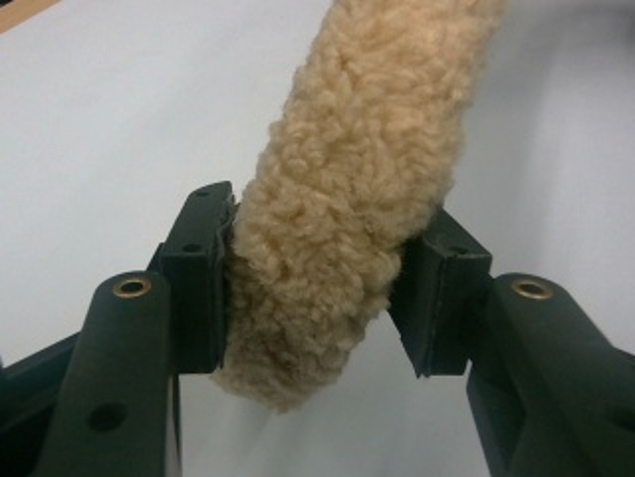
**Question:** Tell me how far into the scene the spot at column 274, row 203 sits, measured from the camera.
**Answer:** around 9.2 cm

**Question:** Estimate the distance between the camera and the spot at column 465, row 177.
**Answer:** around 23.1 cm

**Question:** Tell me the distance from the viewpoint to the spot at column 407, row 130.
**Answer:** around 8.9 cm

